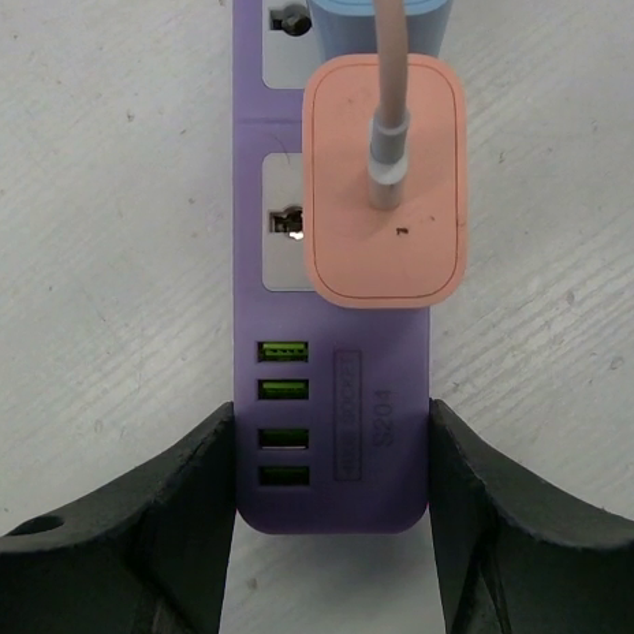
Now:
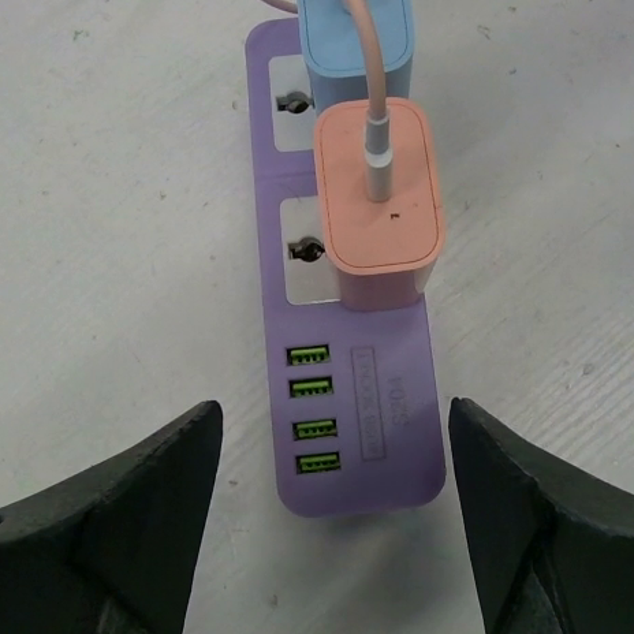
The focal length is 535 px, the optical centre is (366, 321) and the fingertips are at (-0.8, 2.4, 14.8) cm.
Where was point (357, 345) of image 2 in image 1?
[343, 347]
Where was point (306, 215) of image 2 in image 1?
[295, 176]
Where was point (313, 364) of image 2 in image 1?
[289, 362]
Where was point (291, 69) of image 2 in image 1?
out of view
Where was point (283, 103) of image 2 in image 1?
[279, 17]
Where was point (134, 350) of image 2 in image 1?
[98, 306]
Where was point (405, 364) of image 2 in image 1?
[396, 375]
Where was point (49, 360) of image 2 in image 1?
out of view
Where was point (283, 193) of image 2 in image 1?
[269, 145]
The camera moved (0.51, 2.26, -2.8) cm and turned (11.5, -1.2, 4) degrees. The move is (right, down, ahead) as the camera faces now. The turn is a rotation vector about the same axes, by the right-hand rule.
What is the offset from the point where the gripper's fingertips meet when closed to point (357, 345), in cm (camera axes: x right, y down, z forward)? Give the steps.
In image 1: (343, 347)
Lens distortion: small
Without the rotation = (343, 347) rotated by (-11.5, 1.2, -4) degrees = (359, 458)
Disparity in y = 458 − 345 = 113 px
Pixels from centre = 458 − 321 = 137 px
Depth = (focal length × move down − pixels from centre × move ahead) ÷ disparity = (535 × 2.26 − 137 × (-2.8)) ÷ 113 = (1209.1 − (-383.6)) ÷ 113 = 1592.7 ÷ 113 = 14.1 cm
Right of the camera = (x − centre x) × depth ÷ focal length = (357 − 366) × 14.1 ÷ 535 = -0.2 cm
Down from the camera = (y − centre y) × depth ÷ focal length = (345 − 321) × 14.1 ÷ 535 = 0.6 cm
From the fingertips = (right, down, depth) − fingertips = (-0.2, 0.6, 14.1) − (-0.8, 2.4, 14.8) = (0.6, -1.8, -0.7) cm
Would closing now pinch that exact spot? maybe
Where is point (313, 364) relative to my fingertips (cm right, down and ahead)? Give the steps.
In image 1: (289, 362)
Lens distortion: small
Without the rotation = (289, 362) rotated by (-11.5, 1.2, -4) degrees = (305, 478)
Disparity in y = 478 − 364 = 114 px
Pixels from centre = 478 − 321 = 157 px
Depth = (focal length × move down − pixels from centre × move ahead) ÷ disparity = (535 × 2.26 − 157 × (-2.8)) ÷ 114 = (1209.1 − (-439.6)) ÷ 114 = 1648.7 ÷ 114 = 14.5 cm
Right of the camera = (x − centre x) × depth ÷ focal length = (313 − 366) × 14.5 ÷ 535 = -1.4 cm
Down from the camera = (y − centre y) × depth ÷ focal length = (364 − 321) × 14.5 ÷ 535 = 1.2 cm
From the fingertips = (right, down, depth) − fingertips = (-1.4, 1.2, 14.5) − (-0.8, 2.4, 14.8) = (-0.6, -1.2, -0.3) cm
Would closing now pinch that exact spot? maybe
